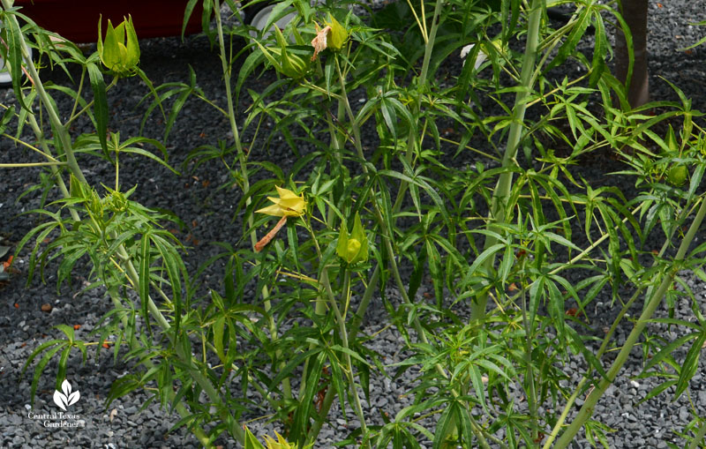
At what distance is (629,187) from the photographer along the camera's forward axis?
3793mm

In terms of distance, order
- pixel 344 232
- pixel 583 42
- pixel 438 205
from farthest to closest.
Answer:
pixel 583 42 → pixel 438 205 → pixel 344 232

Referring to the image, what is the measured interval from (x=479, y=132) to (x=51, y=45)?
9.69 feet

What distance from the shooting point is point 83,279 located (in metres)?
3.61

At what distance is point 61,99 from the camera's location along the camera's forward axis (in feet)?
16.3

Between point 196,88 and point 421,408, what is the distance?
116 centimetres

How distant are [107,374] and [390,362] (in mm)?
1179

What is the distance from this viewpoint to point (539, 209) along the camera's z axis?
1.71 metres

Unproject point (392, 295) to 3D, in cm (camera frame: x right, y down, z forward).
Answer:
(18, 33, 347)

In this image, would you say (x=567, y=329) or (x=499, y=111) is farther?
(x=499, y=111)

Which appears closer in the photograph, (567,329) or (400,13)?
(567,329)

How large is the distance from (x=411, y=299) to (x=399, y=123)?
1.77ft

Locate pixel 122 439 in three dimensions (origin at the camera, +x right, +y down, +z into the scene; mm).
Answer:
(-881, 822, 2863)

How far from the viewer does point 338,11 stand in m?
1.85

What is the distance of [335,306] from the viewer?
1604 mm

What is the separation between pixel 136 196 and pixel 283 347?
7.61ft

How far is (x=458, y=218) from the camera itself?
1844 mm

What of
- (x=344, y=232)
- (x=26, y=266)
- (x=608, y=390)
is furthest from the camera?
(x=26, y=266)

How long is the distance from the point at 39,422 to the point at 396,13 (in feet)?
9.41

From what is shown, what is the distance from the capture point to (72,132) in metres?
4.50

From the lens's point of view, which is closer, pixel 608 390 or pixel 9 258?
pixel 608 390

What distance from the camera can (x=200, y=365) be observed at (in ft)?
6.84

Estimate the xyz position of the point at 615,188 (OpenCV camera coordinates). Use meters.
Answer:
(0.64, -0.09, 1.82)
